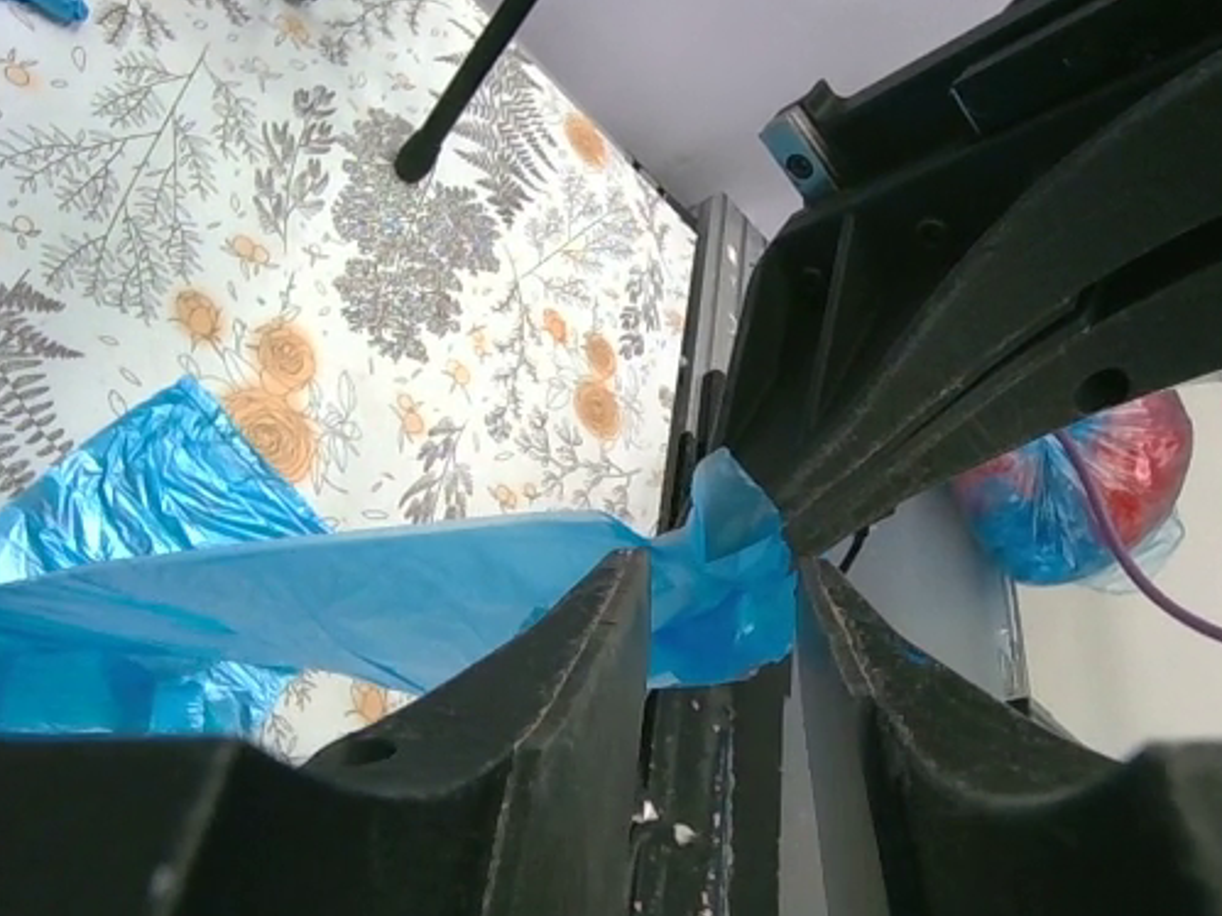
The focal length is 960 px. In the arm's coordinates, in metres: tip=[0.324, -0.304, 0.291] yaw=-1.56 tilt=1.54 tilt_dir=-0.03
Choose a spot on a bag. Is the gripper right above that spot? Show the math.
Bag: pixel (713, 581)
Where the gripper would land: (18, 853)
Gap right in the image ≈ 0.008 m
Gap up in the image ≈ 0.005 m
Image right, in the arm's axes = (cos(yaw), sin(yaw)) = (cos(-1.56), sin(-1.56)) = (0.011, -1.000)
Image up, in the arm's axes = (-sin(yaw), cos(yaw)) = (1.000, 0.011)
Move = gap right · image right + gap up · image up = 0.008 · (0.011, -1.000) + 0.005 · (1.000, 0.011) = (0.005, -0.008) m
Target = tip + move = (0.324, -0.304) + (0.005, -0.008) = (0.329, -0.312) m
Length of the move = √(0.005² + (-0.008)²) = 0.009 m
Lined up (within 0.02 m)? 0.009 < 0.02, so yes
